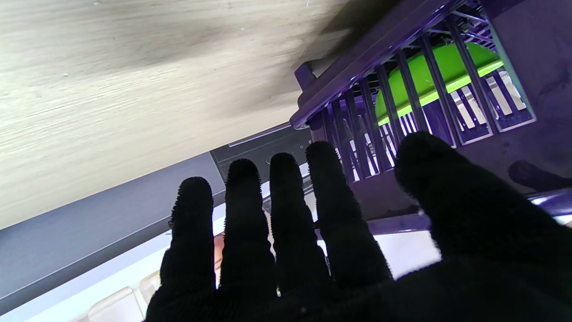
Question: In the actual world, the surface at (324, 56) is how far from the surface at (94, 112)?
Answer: Straight line: 25.1 centimetres.

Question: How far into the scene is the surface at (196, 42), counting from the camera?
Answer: Maybe 18.3 centimetres.

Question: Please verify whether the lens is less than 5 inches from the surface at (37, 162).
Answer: No

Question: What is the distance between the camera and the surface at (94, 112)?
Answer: Maybe 20.6 centimetres.

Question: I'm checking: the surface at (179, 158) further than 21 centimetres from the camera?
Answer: Yes

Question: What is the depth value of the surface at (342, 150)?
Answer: Maybe 25.6 centimetres.

